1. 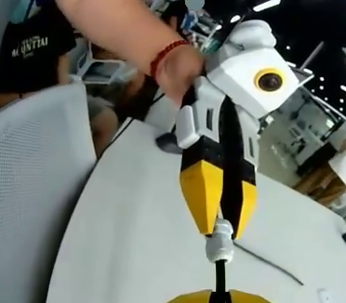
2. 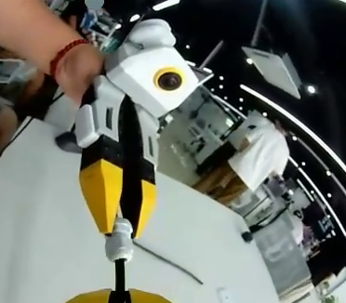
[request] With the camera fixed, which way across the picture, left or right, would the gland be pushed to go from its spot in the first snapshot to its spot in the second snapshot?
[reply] left
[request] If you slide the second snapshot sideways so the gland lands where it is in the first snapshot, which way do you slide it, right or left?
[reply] right
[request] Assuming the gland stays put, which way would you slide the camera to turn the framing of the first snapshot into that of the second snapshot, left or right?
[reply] right
